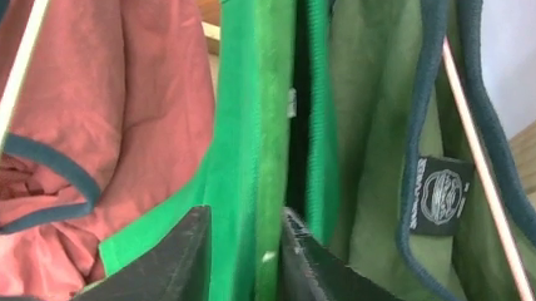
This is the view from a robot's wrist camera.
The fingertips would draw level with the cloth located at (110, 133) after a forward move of 20.7cm.
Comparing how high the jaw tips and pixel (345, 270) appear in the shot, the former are higher.
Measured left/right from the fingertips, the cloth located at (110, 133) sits 11.5cm left.
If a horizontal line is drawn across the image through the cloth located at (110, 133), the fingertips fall below it.
